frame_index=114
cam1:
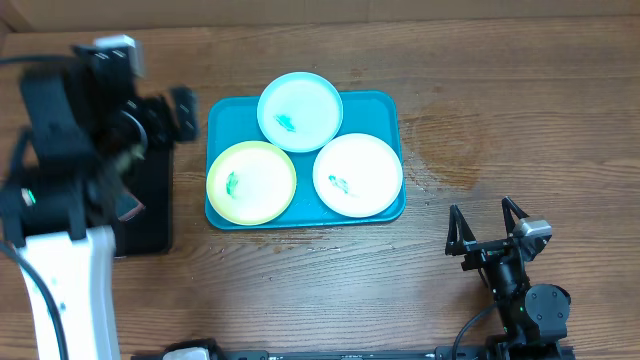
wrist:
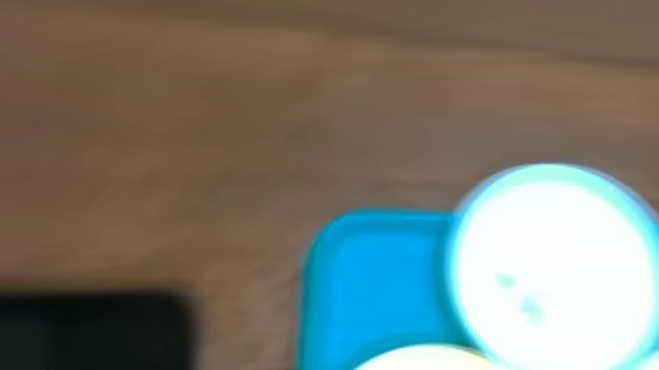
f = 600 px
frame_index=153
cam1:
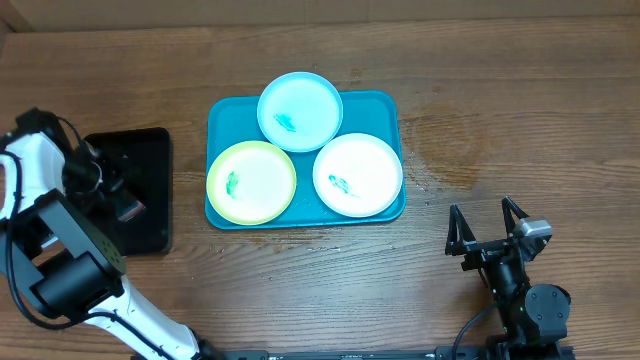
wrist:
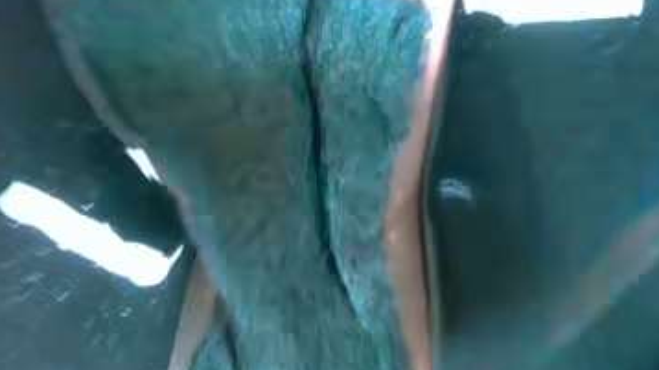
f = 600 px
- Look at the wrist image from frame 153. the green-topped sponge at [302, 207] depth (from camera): 10 centimetres
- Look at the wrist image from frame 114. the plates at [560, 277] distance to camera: 48 centimetres
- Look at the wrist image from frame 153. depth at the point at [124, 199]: 11 centimetres
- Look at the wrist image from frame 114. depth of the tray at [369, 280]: 48 centimetres
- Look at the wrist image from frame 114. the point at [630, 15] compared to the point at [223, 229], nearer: the point at [223, 229]
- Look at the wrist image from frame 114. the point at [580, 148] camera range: 55 centimetres
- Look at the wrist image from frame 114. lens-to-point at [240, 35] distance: 60 centimetres
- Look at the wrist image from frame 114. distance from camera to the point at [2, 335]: 46 centimetres
